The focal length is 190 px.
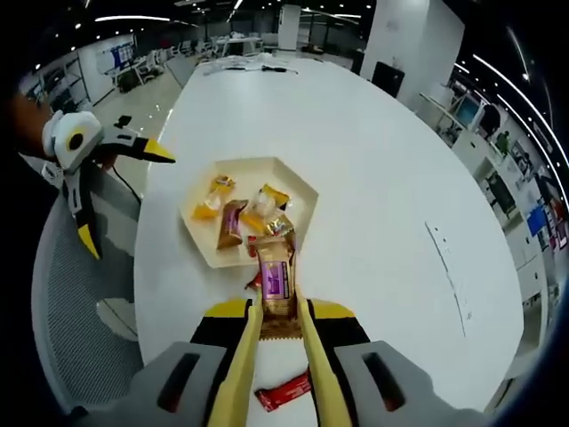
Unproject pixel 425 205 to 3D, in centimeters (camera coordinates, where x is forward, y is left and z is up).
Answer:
(35.8, -35.0, 2.7)

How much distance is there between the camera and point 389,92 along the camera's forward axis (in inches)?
71.03

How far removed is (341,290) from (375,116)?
0.672 meters

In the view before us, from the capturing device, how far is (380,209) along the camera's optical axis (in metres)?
0.337

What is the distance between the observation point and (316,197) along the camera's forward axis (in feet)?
0.965

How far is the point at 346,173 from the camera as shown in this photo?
1.252 feet

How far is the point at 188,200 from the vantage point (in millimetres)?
278

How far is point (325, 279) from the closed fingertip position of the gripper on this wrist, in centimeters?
14.5

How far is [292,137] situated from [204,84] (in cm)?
62.9

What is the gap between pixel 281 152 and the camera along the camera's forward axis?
15.71 inches

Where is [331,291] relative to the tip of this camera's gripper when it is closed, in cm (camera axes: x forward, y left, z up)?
(12.1, -6.0, -5.1)

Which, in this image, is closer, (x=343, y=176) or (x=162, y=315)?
(x=162, y=315)

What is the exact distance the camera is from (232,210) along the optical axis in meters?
0.274

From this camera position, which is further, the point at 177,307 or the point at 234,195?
the point at 234,195

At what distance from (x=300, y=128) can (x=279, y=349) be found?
0.489 meters

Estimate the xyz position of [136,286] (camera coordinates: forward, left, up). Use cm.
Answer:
(21.9, 23.1, -11.1)

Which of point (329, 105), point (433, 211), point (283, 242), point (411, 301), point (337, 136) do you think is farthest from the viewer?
point (329, 105)

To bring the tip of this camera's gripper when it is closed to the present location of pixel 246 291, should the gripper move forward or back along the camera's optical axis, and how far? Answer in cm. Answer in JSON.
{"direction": "forward", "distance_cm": 11.3}

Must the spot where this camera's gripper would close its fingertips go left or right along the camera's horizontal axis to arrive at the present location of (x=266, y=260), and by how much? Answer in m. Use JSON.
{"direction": "left", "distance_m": 0.023}

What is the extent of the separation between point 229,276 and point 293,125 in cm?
41.1

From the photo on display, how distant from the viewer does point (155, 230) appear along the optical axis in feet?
0.898

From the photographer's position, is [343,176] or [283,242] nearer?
[283,242]

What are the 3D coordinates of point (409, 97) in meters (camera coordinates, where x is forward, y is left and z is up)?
(1.722, -1.750, 1.636)

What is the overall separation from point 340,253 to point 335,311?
0.208 m

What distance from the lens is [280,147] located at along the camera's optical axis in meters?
0.409

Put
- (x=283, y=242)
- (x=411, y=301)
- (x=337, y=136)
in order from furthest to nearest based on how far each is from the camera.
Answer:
(x=337, y=136) → (x=411, y=301) → (x=283, y=242)

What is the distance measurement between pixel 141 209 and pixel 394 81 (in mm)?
2820
